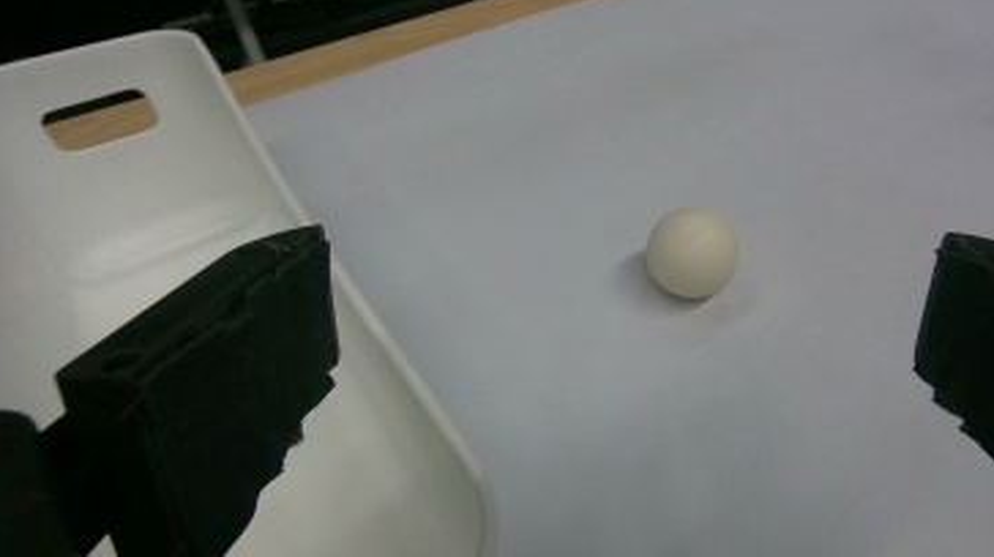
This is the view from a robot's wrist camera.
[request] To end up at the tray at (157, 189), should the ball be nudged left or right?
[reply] Left.
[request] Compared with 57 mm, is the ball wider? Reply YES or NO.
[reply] NO.
